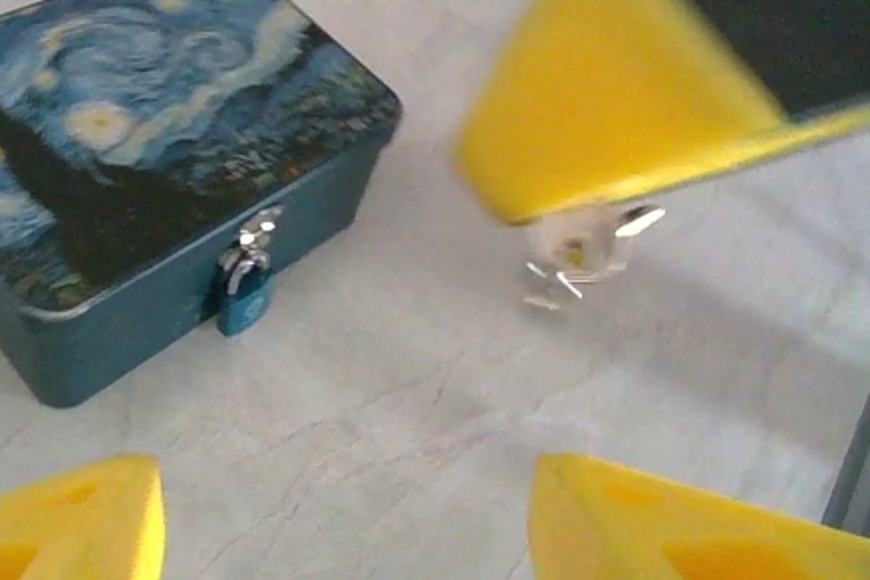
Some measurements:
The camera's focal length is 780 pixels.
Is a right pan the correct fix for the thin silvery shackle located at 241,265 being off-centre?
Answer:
no
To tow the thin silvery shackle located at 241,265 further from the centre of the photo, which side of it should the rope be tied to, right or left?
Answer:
left
